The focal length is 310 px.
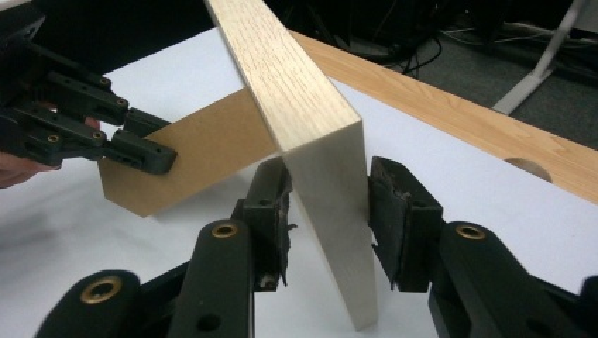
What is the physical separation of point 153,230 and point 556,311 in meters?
0.300

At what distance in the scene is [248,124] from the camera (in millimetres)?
210

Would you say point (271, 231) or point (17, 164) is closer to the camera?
point (271, 231)

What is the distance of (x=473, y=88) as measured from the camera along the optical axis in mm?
1364

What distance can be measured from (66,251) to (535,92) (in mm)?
1667

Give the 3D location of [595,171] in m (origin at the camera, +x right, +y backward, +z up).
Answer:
(0.308, -0.316, -0.003)

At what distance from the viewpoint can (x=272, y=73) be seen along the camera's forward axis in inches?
3.47

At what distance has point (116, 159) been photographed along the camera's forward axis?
20.6 centimetres

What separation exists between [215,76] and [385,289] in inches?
14.76

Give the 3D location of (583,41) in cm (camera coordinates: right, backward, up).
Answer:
(132.0, -141.7, 59.0)

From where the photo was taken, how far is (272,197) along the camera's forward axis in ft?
0.249

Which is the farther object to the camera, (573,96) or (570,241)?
(573,96)

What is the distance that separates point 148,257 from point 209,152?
0.404 ft

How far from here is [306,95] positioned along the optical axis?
80mm

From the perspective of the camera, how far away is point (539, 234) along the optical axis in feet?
0.834

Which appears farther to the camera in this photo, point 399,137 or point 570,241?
point 399,137

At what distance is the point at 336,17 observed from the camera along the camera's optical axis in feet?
4.934

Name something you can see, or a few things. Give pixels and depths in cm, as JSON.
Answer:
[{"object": "strut", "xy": [205, 154], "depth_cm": 22.0}]
